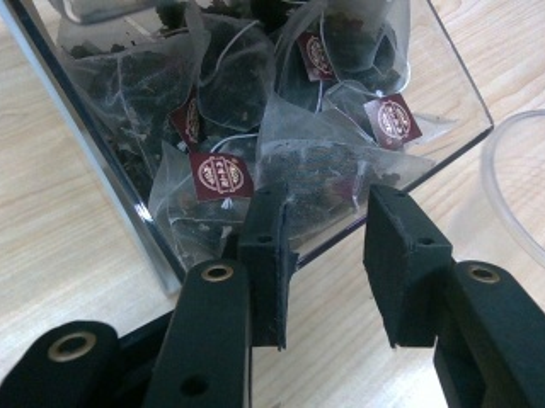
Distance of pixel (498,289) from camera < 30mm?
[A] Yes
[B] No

B

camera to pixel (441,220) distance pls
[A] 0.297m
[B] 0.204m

B

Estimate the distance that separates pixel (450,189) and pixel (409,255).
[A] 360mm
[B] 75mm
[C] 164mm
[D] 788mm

C

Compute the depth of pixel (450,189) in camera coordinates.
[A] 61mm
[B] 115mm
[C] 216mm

C

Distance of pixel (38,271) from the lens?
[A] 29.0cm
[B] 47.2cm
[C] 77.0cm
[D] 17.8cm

D

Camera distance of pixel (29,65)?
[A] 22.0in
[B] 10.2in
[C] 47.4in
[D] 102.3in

B

